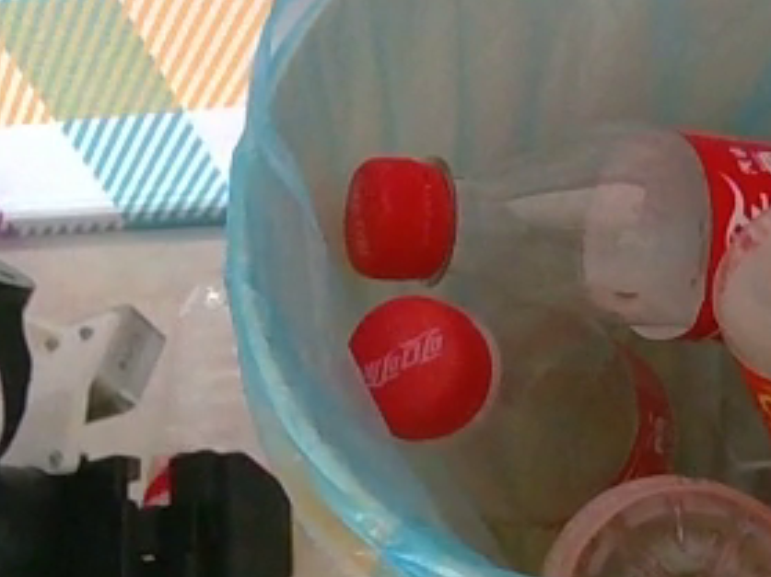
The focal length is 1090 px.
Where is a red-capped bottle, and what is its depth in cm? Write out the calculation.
Pixel: (617, 222)
Edge pixels: (350, 190), (727, 242)
Size in pixels = sqrt((727 - 350)^2 + (242 - 190)^2) = 381 px
Physical size: about 9.5 cm
Depth = focal length * physical size / size in pixels = 1090 * 9.5 / 381 = 27.2 cm
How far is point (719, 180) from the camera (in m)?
0.278
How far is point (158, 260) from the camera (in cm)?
67.1
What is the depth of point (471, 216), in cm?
28.7
